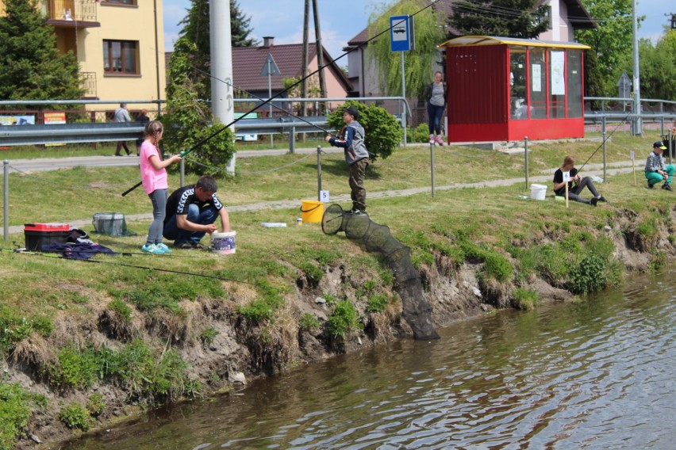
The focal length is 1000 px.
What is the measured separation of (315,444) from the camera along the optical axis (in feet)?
27.1

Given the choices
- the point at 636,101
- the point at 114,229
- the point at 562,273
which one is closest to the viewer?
the point at 114,229

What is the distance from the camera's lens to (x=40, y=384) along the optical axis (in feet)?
27.0

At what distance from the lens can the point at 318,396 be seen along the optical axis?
963 centimetres

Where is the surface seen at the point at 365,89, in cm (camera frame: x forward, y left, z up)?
(6331, -174, 860)

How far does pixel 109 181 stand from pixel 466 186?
7.11 metres

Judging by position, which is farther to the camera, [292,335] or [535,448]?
[292,335]

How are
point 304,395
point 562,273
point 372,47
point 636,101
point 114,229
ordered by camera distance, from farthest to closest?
point 372,47, point 636,101, point 562,273, point 114,229, point 304,395

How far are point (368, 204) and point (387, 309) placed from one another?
469 centimetres

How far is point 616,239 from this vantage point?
55.5 feet

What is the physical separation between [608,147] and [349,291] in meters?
19.5

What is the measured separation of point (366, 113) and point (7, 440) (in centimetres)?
1387

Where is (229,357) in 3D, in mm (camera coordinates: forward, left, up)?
(9945, 1081, -1327)

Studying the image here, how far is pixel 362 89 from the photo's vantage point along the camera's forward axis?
63219 millimetres

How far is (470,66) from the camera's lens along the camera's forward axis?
2638 cm

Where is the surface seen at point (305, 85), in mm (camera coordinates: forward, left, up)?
(45281, 1497, 6330)

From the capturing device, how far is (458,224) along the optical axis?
578 inches

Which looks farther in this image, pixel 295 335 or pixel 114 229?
pixel 114 229

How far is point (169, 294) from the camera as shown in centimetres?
969

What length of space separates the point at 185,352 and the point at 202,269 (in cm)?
126

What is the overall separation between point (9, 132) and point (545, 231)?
9137 mm

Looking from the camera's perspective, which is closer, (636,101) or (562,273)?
(562,273)

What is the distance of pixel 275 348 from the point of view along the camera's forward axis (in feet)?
33.8
